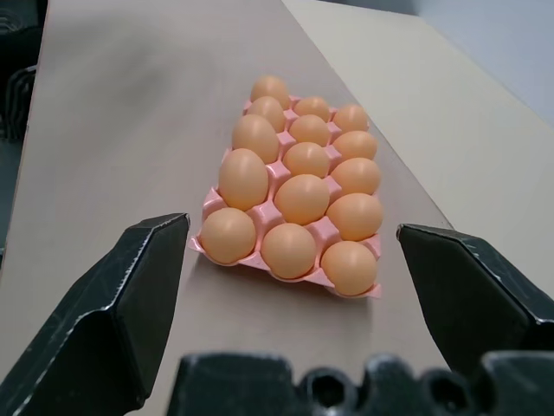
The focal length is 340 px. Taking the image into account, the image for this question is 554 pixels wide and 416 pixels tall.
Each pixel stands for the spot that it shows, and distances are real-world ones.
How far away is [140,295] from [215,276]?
18.3 cm

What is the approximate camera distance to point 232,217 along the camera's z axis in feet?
0.767

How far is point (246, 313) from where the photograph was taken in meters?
0.230

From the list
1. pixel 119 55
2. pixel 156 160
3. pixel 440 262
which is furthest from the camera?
pixel 119 55

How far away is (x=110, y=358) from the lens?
0.061m

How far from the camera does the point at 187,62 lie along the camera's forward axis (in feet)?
1.438

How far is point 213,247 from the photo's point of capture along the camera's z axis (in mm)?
224

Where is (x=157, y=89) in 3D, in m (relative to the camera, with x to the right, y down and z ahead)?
(-0.132, -0.130, 0.384)

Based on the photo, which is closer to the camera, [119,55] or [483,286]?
[483,286]

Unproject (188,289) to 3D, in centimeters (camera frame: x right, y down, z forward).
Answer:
(-5.9, 5.6, 23.2)

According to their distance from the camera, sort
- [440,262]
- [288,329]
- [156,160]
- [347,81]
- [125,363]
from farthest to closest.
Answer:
[347,81] → [156,160] → [288,329] → [440,262] → [125,363]

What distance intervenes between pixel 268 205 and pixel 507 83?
0.660 m

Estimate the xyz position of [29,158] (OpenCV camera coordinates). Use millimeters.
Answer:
(-200, -39, 276)

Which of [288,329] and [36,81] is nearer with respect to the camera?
[288,329]

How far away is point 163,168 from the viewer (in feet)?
1.006

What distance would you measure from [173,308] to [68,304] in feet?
0.108

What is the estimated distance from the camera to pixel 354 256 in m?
0.234

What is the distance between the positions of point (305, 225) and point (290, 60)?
350 mm

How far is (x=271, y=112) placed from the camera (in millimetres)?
333

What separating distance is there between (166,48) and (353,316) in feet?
1.321

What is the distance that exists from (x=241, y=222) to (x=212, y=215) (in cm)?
2.1

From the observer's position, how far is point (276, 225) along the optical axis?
25.4 centimetres

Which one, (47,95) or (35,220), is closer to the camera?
(35,220)
